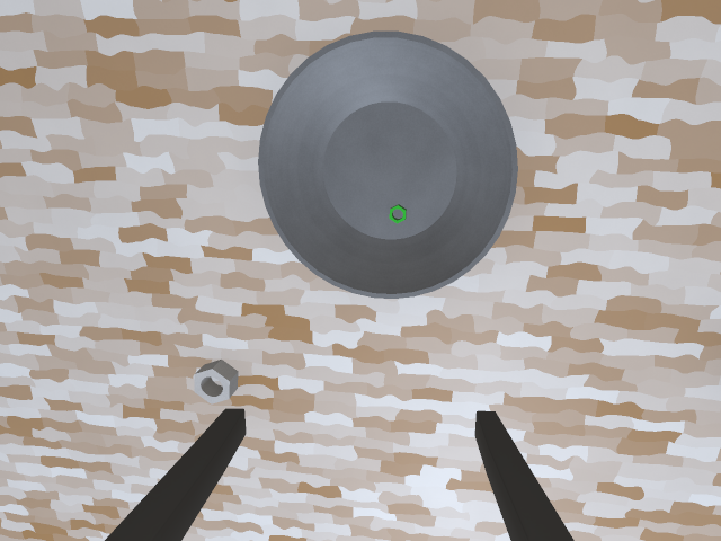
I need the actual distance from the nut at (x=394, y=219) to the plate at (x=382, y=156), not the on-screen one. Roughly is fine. 0.04 metres
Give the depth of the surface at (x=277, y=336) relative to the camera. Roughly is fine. 0.31 metres
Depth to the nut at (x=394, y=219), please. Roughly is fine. 0.26 metres
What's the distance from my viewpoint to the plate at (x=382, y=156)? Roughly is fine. 0.25 metres
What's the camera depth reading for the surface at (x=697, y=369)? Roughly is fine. 0.26 metres
